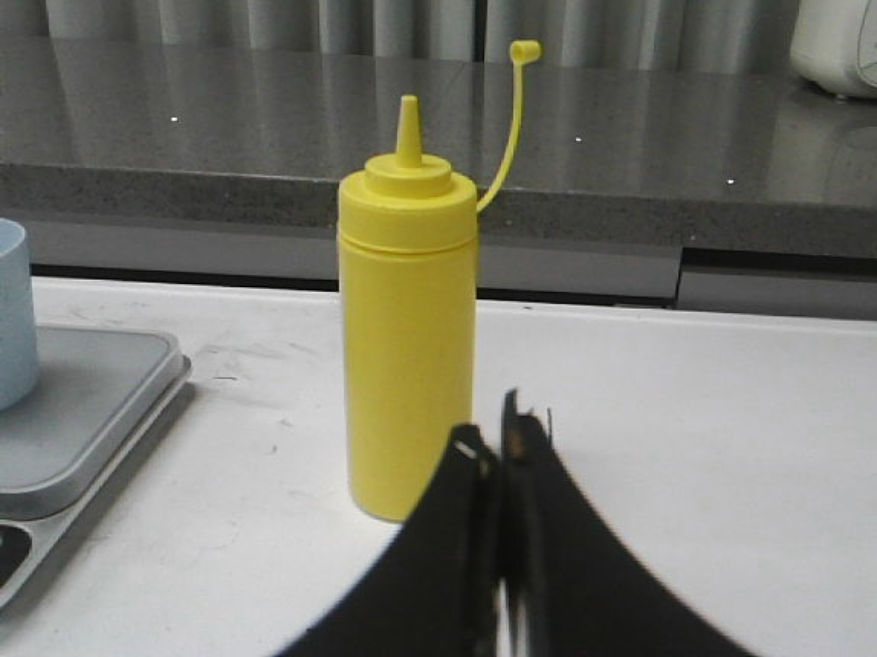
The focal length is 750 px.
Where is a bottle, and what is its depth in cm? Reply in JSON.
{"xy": [408, 225], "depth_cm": 30.7}
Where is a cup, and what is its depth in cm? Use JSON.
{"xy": [22, 335], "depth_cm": 37.8}
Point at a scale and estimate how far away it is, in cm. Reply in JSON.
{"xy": [103, 401], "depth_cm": 39.2}
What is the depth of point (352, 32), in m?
1.17
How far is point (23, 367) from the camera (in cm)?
38.5
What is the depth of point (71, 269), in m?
0.62
